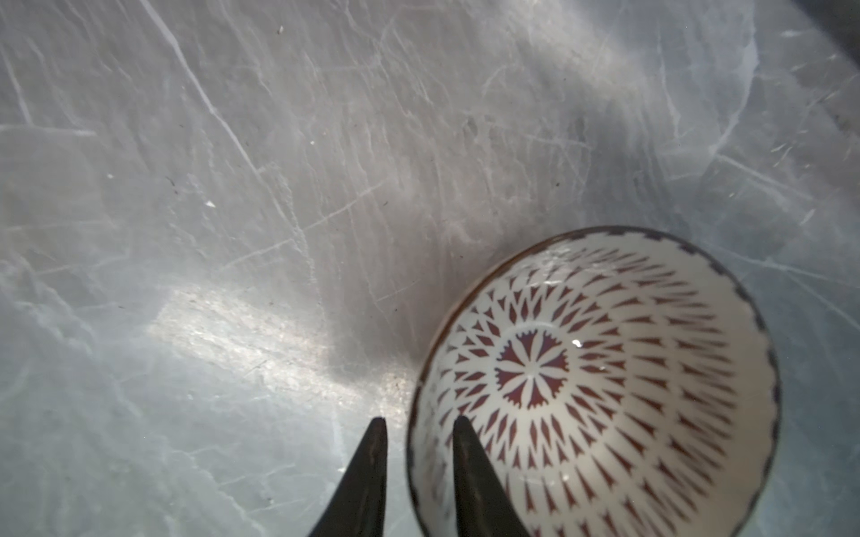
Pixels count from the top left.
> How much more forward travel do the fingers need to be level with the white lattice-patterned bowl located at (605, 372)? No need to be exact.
roughly 3 centimetres
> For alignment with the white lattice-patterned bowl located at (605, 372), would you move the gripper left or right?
right
